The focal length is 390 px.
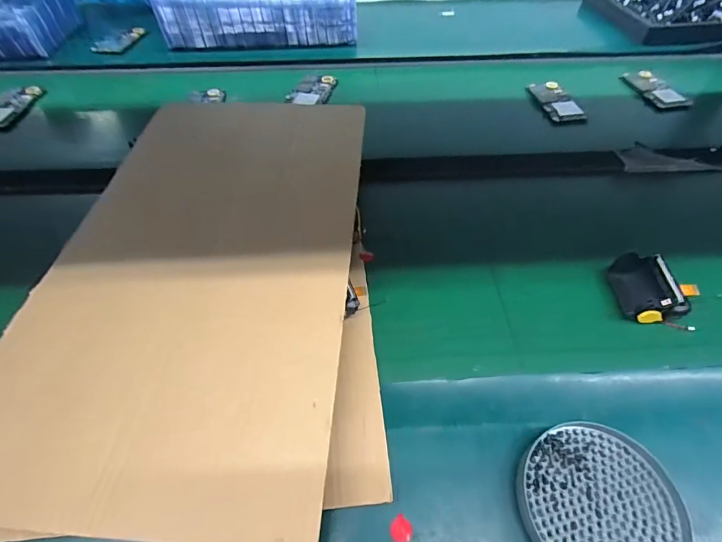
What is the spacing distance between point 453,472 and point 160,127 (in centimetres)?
50.2

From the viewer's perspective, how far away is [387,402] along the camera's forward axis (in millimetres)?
349

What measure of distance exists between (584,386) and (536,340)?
5.8 centimetres

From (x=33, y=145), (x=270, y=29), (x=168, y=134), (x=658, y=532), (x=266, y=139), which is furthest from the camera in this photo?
(x=270, y=29)

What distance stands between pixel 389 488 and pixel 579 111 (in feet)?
2.085

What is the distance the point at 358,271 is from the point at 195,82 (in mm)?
509

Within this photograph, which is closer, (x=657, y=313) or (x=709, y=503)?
(x=709, y=503)

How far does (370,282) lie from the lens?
0.440 metres

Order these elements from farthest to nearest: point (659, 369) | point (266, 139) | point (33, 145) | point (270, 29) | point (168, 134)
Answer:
point (270, 29) → point (33, 145) → point (266, 139) → point (168, 134) → point (659, 369)

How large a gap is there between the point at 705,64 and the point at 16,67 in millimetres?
1333

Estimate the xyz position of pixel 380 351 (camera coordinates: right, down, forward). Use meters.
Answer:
(0.019, 0.079, 0.384)

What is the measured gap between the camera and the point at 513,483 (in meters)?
0.315

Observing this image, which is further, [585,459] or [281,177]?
[281,177]

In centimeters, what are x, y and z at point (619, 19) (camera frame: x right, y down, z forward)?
(55.1, -53.6, 83.9)

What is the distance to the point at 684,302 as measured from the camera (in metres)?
0.385

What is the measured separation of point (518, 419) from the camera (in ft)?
1.128

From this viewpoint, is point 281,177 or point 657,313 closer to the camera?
point 657,313

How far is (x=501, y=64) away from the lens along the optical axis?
75.0 centimetres

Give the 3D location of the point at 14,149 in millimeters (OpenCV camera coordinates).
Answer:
(-542, -190, 610)

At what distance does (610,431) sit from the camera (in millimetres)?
327

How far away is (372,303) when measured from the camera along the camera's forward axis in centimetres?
42.1

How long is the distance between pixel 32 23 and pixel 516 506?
1000 mm

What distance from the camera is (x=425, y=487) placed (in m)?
0.311
